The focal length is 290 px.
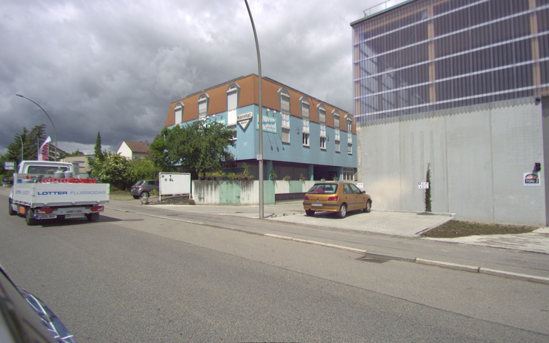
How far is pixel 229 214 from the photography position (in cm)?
1382

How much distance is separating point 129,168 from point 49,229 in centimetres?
2996

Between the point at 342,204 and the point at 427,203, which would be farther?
the point at 427,203

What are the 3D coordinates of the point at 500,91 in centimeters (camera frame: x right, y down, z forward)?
(1144, -382, 1418)

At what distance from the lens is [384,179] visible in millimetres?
17790

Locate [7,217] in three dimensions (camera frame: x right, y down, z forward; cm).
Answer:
(-1080, 190, 1174)

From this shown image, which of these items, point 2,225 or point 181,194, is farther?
point 181,194

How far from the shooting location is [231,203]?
76.2 feet

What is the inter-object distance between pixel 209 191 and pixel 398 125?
543 inches

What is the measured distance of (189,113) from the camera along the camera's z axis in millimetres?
32408

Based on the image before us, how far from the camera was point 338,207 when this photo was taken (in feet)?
35.1

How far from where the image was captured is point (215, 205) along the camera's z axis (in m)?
22.0

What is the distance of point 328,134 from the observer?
35.8m

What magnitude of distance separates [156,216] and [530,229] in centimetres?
1657

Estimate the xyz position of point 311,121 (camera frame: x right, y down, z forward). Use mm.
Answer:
(4749, -5443, 32929)

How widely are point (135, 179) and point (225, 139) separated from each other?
13.8 meters

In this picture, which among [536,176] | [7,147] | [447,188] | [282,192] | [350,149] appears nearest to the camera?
[536,176]

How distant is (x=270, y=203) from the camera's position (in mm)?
26998

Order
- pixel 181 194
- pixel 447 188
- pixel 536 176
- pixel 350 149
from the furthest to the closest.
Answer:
pixel 350 149 → pixel 181 194 → pixel 447 188 → pixel 536 176

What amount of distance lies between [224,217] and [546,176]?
1478 centimetres

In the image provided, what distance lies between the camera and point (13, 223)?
1019cm

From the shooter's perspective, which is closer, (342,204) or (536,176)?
(342,204)

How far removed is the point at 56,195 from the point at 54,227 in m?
1.69
